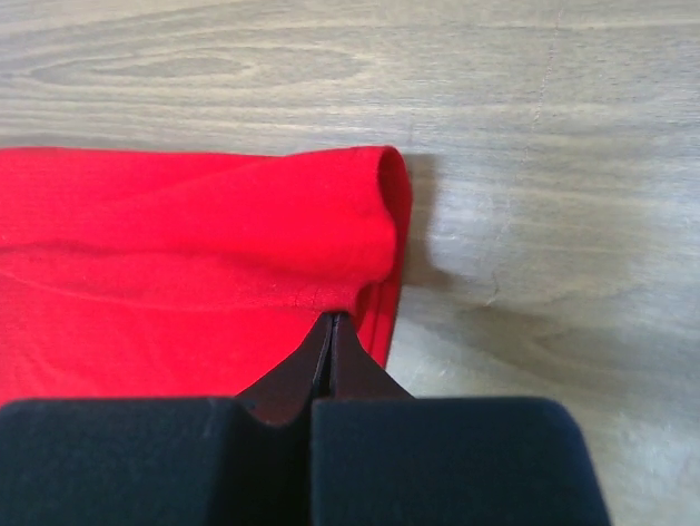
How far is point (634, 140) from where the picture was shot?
5.65 inches

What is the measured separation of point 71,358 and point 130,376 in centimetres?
6.3

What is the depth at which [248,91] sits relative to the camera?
220mm

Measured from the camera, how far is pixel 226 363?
240 mm

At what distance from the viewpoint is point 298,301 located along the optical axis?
0.640 ft

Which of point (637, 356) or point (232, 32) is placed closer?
point (637, 356)

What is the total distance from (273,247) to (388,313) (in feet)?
0.194

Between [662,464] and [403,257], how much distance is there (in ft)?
0.383

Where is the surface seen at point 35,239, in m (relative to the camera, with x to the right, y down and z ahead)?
(-0.208, -0.016, 0.286)

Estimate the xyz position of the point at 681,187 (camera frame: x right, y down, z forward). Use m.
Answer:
(0.107, -0.024, 0.139)

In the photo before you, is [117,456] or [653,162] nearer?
[117,456]

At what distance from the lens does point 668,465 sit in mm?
146

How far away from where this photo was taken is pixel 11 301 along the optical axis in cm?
32.9

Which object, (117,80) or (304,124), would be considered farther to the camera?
(117,80)

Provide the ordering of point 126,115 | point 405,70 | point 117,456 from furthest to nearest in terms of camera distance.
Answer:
point 126,115 → point 405,70 → point 117,456

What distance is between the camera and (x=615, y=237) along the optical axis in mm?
149

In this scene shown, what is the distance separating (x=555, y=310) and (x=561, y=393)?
0.031 m

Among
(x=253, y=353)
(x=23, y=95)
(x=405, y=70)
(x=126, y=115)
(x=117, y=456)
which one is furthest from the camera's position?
(x=23, y=95)

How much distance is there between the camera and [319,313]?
0.205m

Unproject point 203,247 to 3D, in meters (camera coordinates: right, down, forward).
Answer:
(-0.073, -0.007, 0.219)

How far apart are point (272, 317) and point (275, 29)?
0.140 meters

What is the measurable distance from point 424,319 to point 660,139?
0.342ft

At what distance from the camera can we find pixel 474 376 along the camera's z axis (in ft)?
0.579
